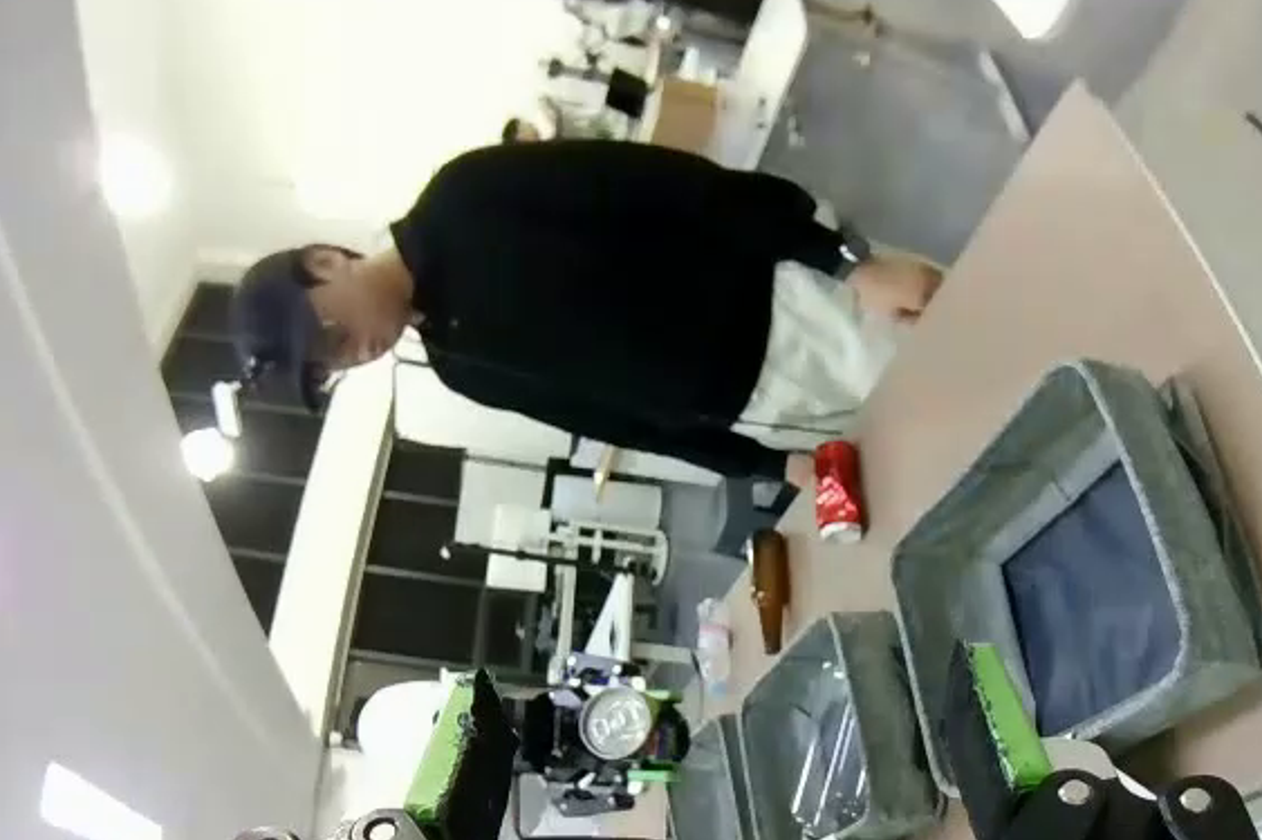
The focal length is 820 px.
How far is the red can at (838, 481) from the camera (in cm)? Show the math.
True size ≈ 12.8 cm
Edge pixels: (837, 440), (841, 540)
Size in pixels = sqrt((841 - 837)^2 + (540 - 440)^2) = 100 px
Depth = focal length * true size / size in pixels = 820 * 12.8 / 100 = 105.0 cm
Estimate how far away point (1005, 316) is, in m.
0.732
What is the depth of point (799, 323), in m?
1.046
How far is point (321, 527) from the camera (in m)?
5.793
